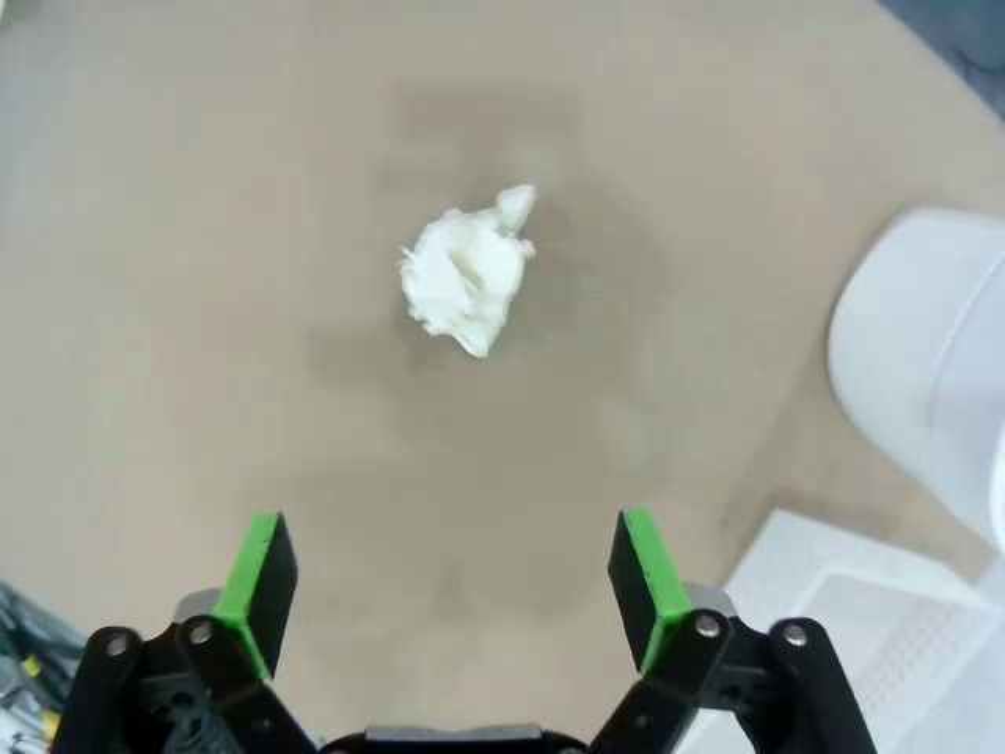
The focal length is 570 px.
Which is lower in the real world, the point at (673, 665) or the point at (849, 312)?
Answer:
the point at (849, 312)
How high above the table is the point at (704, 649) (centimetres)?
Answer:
19.4 cm
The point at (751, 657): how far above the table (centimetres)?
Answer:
19.4 cm
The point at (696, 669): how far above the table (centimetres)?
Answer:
19.9 cm
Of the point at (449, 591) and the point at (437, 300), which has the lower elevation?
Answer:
the point at (449, 591)
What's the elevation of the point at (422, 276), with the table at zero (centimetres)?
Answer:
2.7 cm
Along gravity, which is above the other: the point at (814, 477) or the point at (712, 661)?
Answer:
the point at (712, 661)
